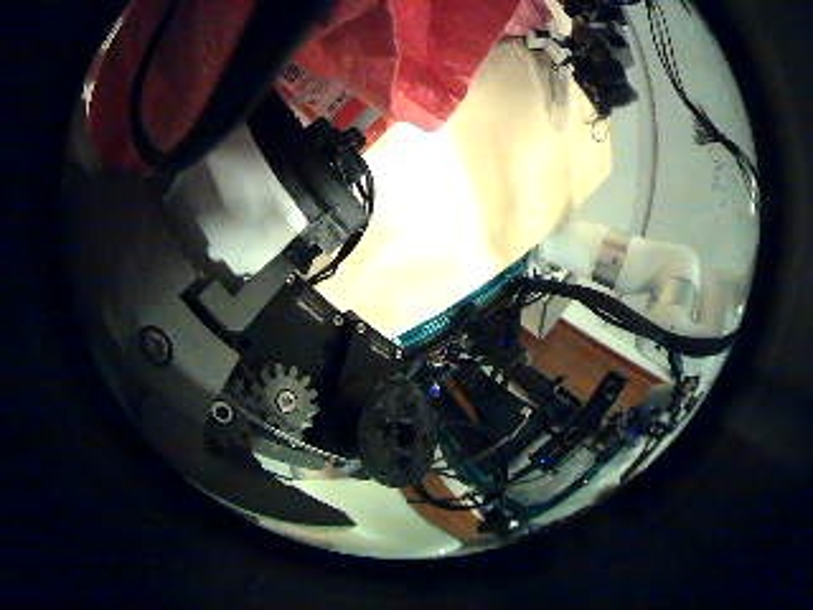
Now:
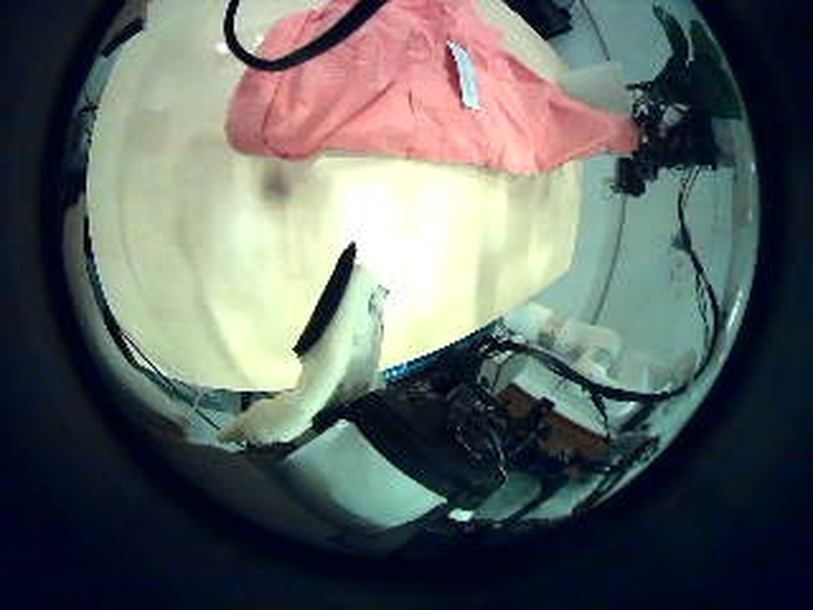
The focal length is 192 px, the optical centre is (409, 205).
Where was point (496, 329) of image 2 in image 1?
[530, 266]
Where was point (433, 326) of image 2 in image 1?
[401, 282]
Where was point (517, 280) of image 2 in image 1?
[547, 184]
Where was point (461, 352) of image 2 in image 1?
[486, 305]
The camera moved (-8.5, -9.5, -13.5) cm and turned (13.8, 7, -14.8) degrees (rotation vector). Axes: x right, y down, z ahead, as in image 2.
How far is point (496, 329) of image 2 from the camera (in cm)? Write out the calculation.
Same point in image 1: (530, 266)
Lens distortion: too large to triangulate
Depth by eye ≈ 44.8 cm
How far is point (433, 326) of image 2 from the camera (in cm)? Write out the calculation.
Same point in image 1: (401, 282)
Lens distortion: too large to triangulate
Depth by eye ≈ 27.6 cm
